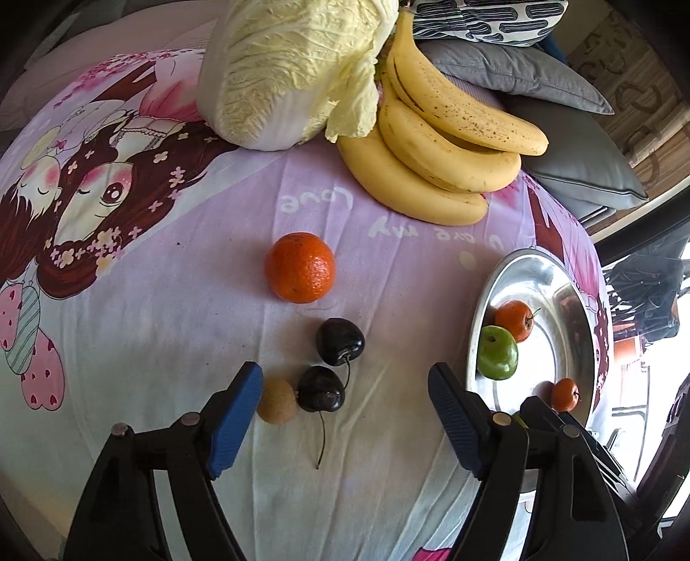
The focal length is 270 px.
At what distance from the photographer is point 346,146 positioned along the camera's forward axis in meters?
0.164

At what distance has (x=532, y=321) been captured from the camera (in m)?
0.176

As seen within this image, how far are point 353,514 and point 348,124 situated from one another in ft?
0.748

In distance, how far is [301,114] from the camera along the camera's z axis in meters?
0.132

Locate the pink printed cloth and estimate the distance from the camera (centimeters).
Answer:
(172, 302), 13.3 centimeters

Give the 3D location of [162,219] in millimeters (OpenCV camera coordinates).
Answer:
(-122, -52, 142)

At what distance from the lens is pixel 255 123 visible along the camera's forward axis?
0.445ft

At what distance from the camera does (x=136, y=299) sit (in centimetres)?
12.6

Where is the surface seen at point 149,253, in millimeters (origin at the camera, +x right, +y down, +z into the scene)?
(-124, -27, 134)

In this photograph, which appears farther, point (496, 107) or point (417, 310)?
point (496, 107)

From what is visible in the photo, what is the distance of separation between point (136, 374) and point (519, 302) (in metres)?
0.273

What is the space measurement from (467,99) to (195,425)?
0.230m

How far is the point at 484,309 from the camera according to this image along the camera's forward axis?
0.526ft

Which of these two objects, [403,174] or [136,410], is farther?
[403,174]

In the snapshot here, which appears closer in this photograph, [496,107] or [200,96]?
[200,96]

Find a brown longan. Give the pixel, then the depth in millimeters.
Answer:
[277,401], 123 millimeters

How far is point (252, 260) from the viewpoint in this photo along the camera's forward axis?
0.503 feet

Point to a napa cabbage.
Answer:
(293, 69)

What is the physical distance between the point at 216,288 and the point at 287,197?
0.255ft

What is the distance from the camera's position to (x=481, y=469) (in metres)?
0.056

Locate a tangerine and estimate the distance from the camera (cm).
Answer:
(299, 268), 13.0 cm
